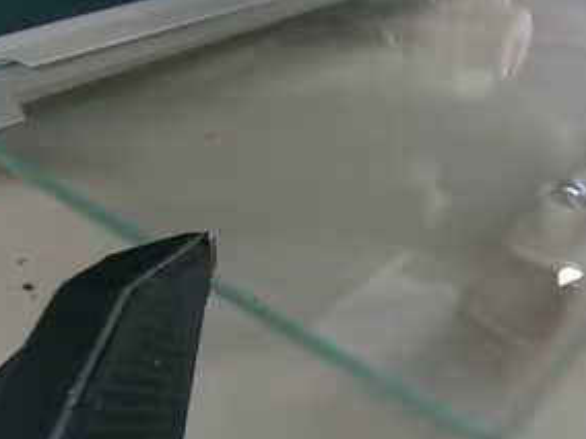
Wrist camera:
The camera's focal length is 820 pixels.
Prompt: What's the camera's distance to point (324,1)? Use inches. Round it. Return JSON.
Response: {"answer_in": 13}

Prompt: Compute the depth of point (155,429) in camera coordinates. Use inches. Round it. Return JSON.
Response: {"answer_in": 3}

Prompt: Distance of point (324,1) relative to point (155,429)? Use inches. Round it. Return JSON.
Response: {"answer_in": 11}

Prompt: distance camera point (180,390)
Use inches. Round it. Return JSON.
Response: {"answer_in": 3}

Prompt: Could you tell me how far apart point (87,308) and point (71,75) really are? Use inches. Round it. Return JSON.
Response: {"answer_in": 7}

